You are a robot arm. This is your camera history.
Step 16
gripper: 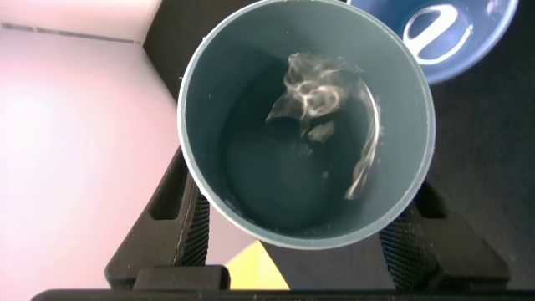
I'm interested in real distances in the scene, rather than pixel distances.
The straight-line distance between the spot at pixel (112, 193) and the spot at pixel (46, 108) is 12.9 centimetres.
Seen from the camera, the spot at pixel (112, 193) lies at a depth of 31.6 centimetres.
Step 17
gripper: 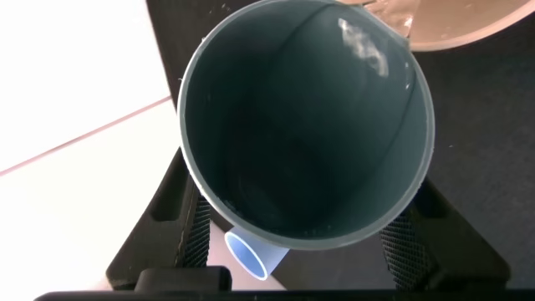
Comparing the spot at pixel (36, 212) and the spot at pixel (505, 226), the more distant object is the spot at pixel (36, 212).
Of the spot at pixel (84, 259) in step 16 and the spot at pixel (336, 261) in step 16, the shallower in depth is the spot at pixel (84, 259) in step 16.
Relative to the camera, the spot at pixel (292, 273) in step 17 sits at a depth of 54.3 centimetres.
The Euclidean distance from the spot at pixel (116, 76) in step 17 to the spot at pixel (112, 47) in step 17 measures 4.5 centimetres.
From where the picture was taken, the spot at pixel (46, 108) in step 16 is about 31.9 centimetres away.
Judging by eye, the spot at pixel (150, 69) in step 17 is 46.6 centimetres from the camera.
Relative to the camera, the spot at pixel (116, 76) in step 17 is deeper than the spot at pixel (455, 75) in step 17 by 26.2 centimetres.
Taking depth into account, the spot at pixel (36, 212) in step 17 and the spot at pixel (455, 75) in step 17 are 60.9 centimetres apart.
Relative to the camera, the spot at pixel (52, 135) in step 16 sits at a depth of 30.7 centimetres.
